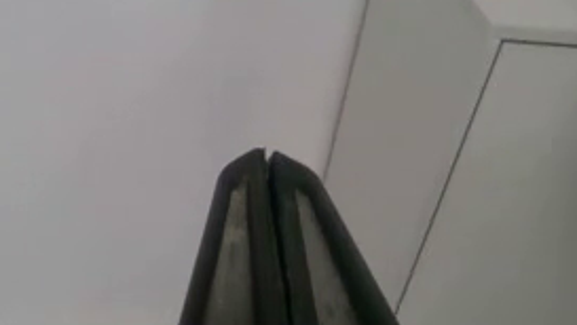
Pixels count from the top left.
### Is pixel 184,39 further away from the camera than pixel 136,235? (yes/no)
No

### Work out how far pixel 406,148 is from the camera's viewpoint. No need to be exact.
55 cm or so.

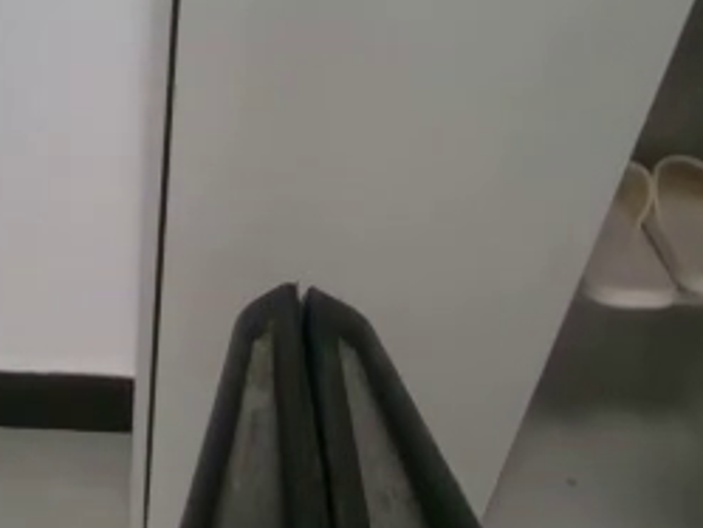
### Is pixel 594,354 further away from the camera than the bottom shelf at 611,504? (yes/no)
Yes

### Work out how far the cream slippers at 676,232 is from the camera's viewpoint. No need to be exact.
65 cm or so.

